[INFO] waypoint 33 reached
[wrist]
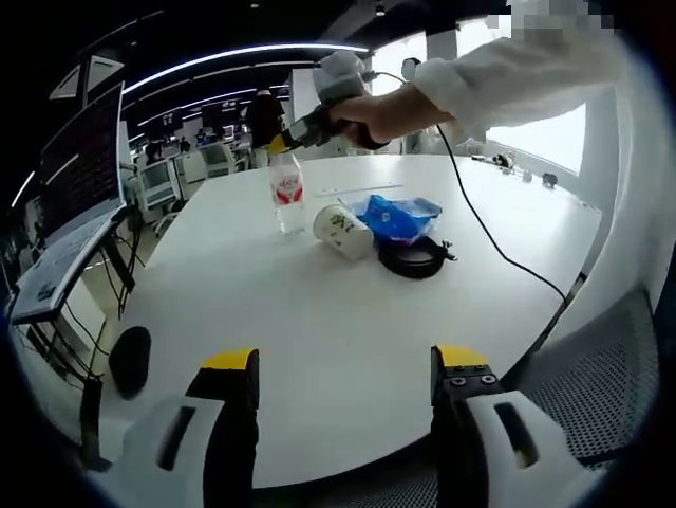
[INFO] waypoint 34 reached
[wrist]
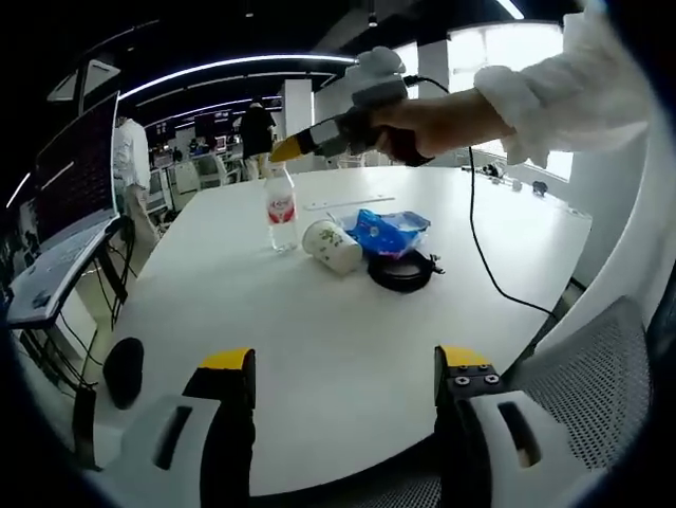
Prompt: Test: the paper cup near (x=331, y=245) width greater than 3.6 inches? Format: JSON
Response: {"value": false}

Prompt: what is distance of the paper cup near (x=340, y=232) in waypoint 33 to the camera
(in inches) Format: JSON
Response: {"value_in": 13.0}

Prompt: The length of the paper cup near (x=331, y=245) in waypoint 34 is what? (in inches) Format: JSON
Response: {"value_in": 4.1}

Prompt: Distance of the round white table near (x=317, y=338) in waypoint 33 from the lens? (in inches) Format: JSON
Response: {"value_in": 8.9}

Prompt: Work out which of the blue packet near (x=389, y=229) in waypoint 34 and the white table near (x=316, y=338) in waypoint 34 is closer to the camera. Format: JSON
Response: {"value": "white table"}

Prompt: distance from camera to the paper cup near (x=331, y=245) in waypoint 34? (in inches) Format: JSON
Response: {"value_in": 13.2}

